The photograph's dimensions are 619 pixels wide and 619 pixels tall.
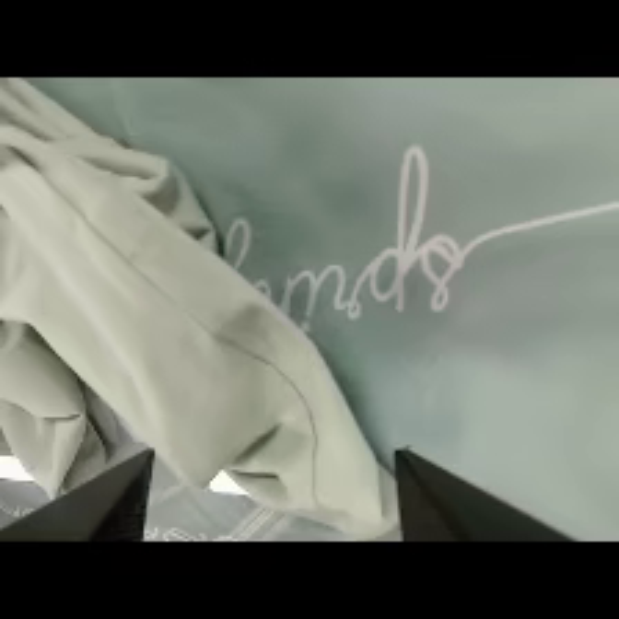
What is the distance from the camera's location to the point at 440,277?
0.195 metres

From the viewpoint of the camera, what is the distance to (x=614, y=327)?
0.172m

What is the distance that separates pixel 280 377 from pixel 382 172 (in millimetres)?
83

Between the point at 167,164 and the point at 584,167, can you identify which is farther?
the point at 167,164

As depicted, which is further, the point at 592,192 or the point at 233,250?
the point at 233,250

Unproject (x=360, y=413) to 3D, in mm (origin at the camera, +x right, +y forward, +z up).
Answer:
(34, 237, -26)

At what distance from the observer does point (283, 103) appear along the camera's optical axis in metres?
0.201

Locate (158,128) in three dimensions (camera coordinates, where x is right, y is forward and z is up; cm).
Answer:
(-4.1, 23.6, 8.0)

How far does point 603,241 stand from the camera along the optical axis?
16.4cm

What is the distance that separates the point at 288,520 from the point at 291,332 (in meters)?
0.106

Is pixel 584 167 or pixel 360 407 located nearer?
pixel 584 167

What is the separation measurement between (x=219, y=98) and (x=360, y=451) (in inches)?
5.24

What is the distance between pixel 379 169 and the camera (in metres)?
0.192

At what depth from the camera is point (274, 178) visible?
8.47 inches

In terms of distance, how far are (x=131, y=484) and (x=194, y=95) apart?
0.134m

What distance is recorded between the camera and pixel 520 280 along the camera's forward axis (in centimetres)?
18.1

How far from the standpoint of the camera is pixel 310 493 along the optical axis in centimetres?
24.6

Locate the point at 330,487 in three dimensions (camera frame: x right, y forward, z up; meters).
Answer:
(0.023, 0.241, -0.055)

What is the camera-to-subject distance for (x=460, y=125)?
17.3 cm

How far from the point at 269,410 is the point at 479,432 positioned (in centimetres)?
7.5

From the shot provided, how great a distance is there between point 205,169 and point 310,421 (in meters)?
0.100
